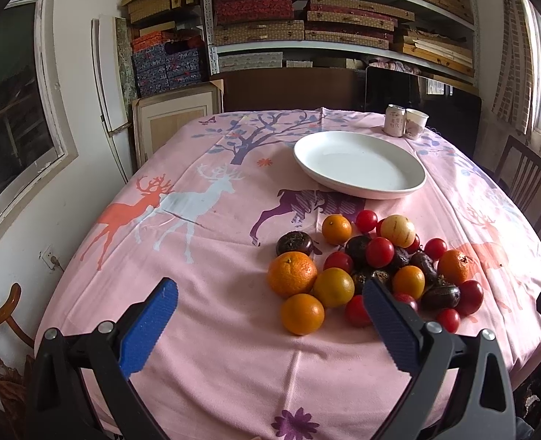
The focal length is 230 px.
[request] At which pixel can you see a paper cup, and how far away, in cm?
[reply] (x=415, y=122), 51 centimeters
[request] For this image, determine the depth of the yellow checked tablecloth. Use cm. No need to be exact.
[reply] Not found.
[request] From this vantage point, how far off is the surface at (x=144, y=282), in cm? No need to be exact.
[reply] 22 centimeters.
[request] Find the depth of the orange near (x=302, y=314). Use cm. No need to be exact.
[reply] 17 centimeters.
[request] Give the pixel coordinates of a white plate.
[reply] (x=361, y=190)
